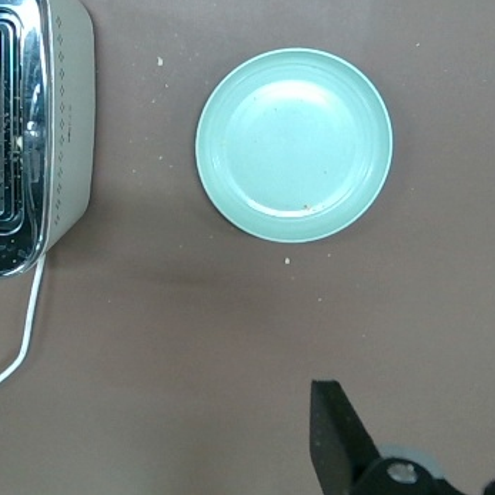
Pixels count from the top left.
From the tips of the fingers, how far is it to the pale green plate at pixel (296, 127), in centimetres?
I estimate 44.4 cm.
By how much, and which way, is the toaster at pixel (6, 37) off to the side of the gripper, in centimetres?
About 11.7 cm left.
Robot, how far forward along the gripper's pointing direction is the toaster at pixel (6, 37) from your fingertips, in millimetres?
244 mm or so.
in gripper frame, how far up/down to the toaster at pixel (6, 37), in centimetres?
Move 14.5 cm up.
